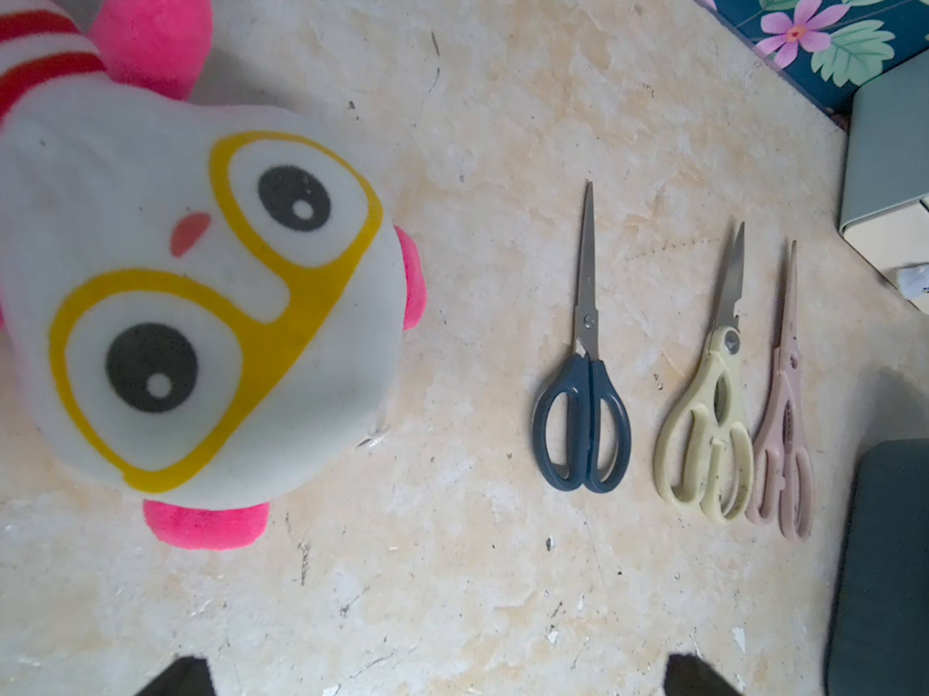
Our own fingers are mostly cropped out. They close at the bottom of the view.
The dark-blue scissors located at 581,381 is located 7.7 in from the end effector's fingertips.
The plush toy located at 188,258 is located 4.2 in from the end effector's fingertips.
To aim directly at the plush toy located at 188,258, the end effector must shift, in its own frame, up.
